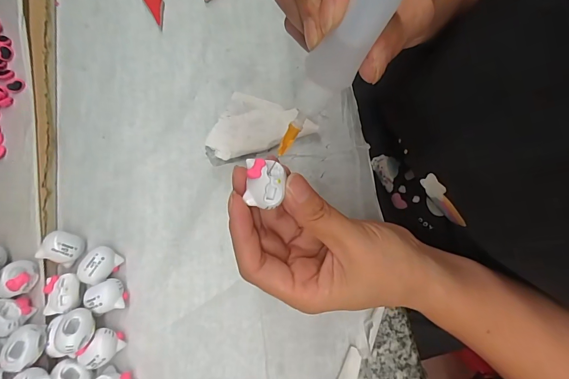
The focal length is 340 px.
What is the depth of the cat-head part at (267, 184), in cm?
17.5
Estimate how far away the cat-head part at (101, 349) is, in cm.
22.8
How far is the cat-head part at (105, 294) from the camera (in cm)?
23.6
